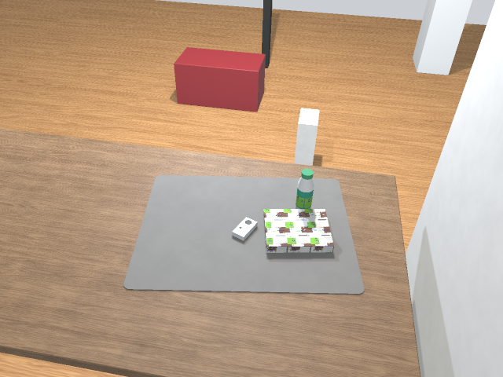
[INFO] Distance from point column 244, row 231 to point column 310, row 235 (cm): 16.5 cm
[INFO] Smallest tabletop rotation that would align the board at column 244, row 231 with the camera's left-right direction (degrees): 57 degrees
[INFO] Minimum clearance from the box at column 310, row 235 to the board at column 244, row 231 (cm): 1.8 cm
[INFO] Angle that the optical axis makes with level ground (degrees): 39 degrees
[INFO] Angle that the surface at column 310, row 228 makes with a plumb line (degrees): 90 degrees
